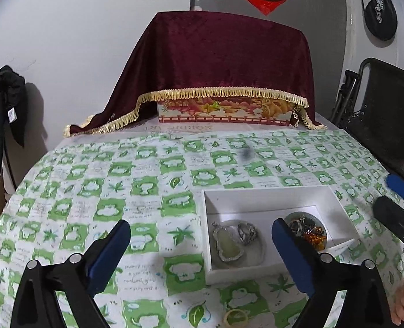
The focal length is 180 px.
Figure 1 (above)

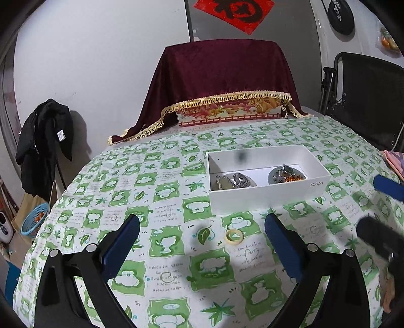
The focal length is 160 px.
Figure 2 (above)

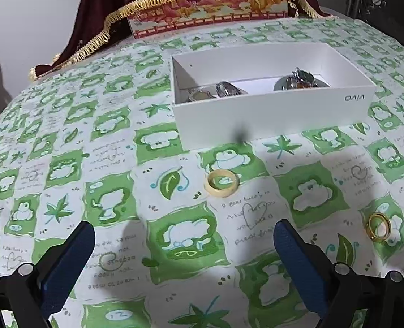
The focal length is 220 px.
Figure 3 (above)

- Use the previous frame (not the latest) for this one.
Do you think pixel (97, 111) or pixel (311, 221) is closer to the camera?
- Should be pixel (311, 221).
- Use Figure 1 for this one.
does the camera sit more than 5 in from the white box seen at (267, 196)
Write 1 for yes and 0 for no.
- 1
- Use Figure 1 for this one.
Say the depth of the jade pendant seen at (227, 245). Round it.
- The jade pendant seen at (227, 245) sits about 7 in away.
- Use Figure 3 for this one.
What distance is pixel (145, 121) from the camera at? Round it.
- I'd say 8 in.
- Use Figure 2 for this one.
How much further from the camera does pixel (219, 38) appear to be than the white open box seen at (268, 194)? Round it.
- Just about 14 in.
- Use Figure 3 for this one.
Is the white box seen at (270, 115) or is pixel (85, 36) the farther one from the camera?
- Pixel (85, 36), by depth.
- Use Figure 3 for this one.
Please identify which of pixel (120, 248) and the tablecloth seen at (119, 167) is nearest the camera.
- Pretty sure it's pixel (120, 248).
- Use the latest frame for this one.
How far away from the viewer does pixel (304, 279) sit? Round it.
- Its depth is about 3 in.
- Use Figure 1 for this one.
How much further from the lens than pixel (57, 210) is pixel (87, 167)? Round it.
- By about 4 in.
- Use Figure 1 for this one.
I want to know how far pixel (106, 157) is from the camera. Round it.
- I'd estimate 13 in.
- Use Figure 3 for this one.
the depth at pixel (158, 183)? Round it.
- Its depth is about 6 in.
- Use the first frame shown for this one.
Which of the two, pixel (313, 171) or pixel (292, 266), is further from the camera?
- Pixel (313, 171) is deeper.
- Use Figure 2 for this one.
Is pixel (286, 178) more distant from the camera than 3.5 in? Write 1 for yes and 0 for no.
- 1
